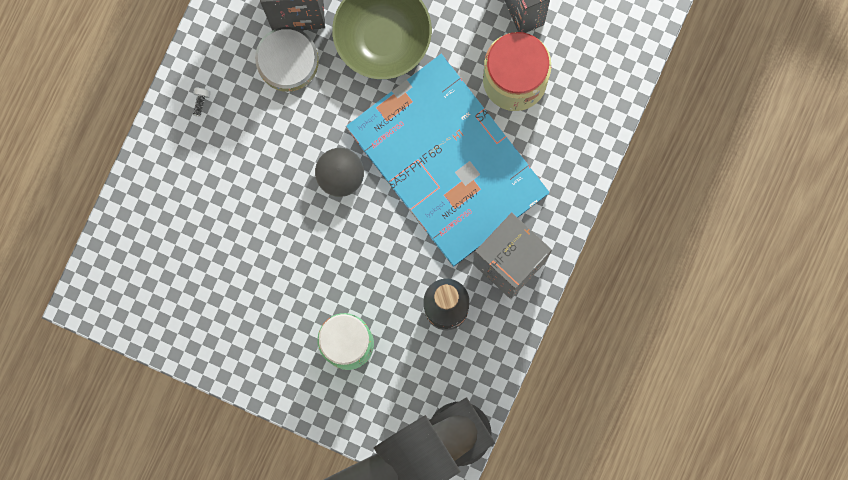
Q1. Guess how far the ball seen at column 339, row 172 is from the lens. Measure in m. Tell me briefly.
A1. Somewhere near 2.85 meters.

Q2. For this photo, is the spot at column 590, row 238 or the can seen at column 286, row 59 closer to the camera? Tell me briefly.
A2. The can seen at column 286, row 59 is closer.

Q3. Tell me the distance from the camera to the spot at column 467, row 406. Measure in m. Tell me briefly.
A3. Approximately 2.76 meters.

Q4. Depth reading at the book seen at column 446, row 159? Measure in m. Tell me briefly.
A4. I'd estimate 2.90 meters.

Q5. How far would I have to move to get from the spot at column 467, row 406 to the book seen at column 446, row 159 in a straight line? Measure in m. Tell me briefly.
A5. Somewhere around 0.35 meters.

